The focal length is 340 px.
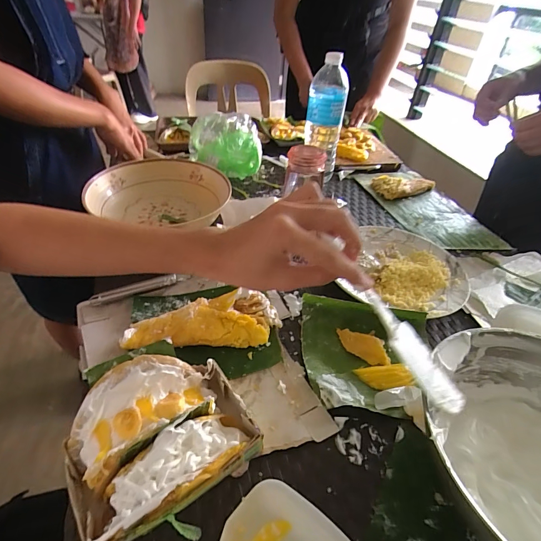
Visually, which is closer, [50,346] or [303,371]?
[303,371]

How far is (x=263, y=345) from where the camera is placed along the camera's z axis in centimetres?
43.8

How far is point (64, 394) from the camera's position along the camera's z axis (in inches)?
44.74

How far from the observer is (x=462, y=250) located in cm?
64.0

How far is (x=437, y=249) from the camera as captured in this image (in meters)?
0.614

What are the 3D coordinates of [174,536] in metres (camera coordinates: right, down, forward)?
(-0.082, 0.226, 0.291)

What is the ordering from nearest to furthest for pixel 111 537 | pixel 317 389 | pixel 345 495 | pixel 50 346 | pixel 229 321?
pixel 111 537 → pixel 345 495 → pixel 317 389 → pixel 229 321 → pixel 50 346

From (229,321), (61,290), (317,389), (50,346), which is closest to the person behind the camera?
(317,389)

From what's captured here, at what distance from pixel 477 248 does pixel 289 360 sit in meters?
0.456

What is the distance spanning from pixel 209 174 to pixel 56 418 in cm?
97.0

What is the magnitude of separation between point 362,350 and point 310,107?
1.736ft

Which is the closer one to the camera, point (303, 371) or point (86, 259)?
point (86, 259)

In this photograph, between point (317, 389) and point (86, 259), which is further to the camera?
point (317, 389)

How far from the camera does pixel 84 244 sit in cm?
34.0

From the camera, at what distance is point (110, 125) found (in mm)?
678

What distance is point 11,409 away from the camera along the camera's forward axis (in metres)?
1.095

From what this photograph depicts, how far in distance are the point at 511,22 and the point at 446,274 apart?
1.582 m

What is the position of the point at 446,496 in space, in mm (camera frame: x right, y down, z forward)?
(164, 212, 321)

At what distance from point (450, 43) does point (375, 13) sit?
1.845 ft

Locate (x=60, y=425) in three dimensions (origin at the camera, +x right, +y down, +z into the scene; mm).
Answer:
(-669, 494, 1094)

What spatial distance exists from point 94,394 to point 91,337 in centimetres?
13.8

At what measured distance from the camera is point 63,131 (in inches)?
24.89

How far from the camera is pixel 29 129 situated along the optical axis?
0.586 m
